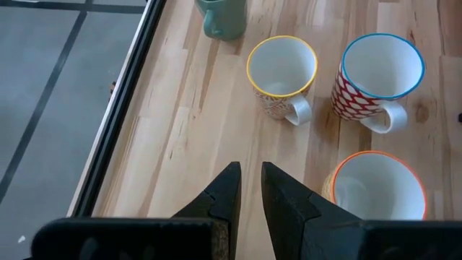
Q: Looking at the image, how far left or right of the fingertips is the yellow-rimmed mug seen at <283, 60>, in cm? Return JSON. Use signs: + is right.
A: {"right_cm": 6.0}
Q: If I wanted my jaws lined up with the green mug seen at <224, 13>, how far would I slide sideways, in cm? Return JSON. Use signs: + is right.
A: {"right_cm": -2.5}
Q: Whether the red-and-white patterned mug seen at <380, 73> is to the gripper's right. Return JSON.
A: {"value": true}
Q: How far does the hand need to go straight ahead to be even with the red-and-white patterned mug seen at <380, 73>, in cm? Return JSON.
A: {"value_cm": 21.2}
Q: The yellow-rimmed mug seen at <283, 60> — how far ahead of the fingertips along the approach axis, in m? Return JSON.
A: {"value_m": 0.244}
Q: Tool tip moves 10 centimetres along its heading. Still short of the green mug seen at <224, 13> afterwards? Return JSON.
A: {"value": true}
